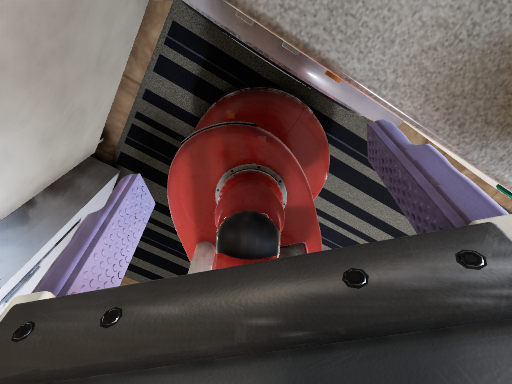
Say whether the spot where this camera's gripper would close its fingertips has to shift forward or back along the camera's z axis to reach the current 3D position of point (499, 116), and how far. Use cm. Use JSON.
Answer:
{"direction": "forward", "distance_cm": 2.9}

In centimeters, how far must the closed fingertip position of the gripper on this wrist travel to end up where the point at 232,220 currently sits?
38.5

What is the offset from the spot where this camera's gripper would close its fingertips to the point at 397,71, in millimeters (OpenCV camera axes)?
(80, -54, 18)

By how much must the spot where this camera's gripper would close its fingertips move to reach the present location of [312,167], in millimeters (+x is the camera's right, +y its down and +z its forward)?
(184, -66, 839)

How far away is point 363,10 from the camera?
157 mm

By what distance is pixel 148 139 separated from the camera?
1.134 metres

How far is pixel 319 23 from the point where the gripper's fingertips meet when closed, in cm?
8.3

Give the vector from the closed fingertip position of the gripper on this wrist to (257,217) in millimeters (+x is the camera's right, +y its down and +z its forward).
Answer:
(4, 57, 379)

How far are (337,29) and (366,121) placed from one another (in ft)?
3.301

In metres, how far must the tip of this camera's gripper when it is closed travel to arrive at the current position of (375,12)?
0.101

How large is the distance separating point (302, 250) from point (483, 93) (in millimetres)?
671

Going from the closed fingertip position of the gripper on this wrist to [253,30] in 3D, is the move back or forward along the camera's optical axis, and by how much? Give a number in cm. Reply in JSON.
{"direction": "forward", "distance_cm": 14.4}

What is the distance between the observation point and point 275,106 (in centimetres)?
90.9

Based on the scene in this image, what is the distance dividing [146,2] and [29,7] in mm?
463

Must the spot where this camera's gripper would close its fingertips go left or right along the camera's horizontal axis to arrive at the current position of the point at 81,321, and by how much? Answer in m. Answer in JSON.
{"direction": "left", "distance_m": 0.036}

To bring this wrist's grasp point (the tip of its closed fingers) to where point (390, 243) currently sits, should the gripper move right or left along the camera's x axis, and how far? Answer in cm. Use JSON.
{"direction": "right", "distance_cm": 2.9}

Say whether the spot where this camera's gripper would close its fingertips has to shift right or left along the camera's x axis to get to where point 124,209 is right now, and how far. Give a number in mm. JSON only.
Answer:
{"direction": "left", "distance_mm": 55}

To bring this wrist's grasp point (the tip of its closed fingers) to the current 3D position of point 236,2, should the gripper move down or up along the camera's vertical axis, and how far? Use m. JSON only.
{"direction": "up", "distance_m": 0.085}

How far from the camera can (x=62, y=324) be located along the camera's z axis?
0.215 ft

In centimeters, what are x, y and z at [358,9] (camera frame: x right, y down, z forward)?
(5.2, -9.3, 15.7)
